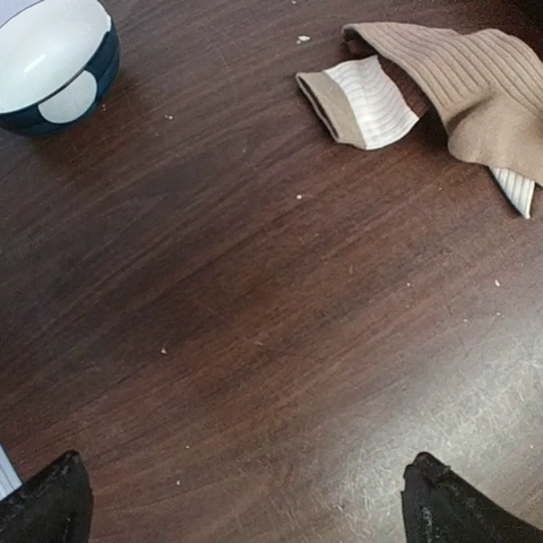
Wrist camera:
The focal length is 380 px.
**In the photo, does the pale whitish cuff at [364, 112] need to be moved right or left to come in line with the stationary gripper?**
left

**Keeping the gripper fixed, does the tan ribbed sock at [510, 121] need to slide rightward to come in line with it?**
no

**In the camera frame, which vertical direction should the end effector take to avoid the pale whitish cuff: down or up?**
down

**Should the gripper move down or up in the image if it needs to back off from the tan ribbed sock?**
down

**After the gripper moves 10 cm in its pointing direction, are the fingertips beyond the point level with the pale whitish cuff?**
no

